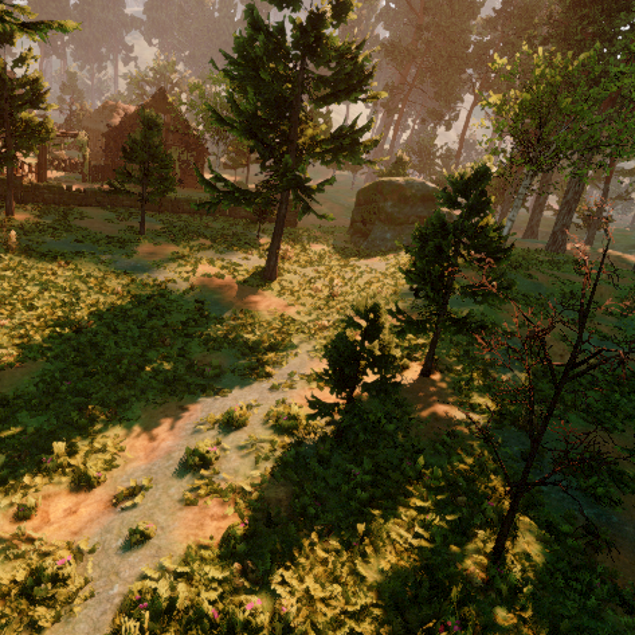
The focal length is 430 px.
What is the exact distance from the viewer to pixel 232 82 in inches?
696

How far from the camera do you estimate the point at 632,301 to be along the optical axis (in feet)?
68.9

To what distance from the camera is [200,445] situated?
29.9 ft

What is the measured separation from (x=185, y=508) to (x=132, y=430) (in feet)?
11.3

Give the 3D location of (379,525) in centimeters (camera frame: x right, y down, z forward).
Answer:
(109, 370, 808)

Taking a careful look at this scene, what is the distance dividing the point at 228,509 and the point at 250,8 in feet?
52.4

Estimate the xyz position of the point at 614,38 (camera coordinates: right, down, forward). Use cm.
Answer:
(2240, -2122, 3219)

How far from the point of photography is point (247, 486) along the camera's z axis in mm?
8419

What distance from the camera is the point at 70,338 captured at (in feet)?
44.3

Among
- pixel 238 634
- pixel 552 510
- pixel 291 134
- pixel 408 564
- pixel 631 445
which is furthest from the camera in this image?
pixel 291 134

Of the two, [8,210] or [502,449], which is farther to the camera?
[8,210]

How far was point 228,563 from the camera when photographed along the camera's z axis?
6968 millimetres

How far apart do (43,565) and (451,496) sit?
277 inches

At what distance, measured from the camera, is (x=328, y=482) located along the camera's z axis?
8.83 metres

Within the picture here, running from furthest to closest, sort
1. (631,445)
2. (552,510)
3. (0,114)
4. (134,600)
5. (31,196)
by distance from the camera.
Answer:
1. (31,196)
2. (0,114)
3. (631,445)
4. (552,510)
5. (134,600)

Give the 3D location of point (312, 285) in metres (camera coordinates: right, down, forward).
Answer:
(-0.29, -1.61, 20.54)

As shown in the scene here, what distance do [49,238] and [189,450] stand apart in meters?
15.0

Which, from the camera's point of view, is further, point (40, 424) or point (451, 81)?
point (451, 81)

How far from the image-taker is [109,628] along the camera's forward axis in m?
6.01

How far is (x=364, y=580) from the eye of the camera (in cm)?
706

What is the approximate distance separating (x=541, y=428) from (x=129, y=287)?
15310 mm

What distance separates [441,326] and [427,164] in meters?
53.5

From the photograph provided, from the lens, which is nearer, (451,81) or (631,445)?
(631,445)
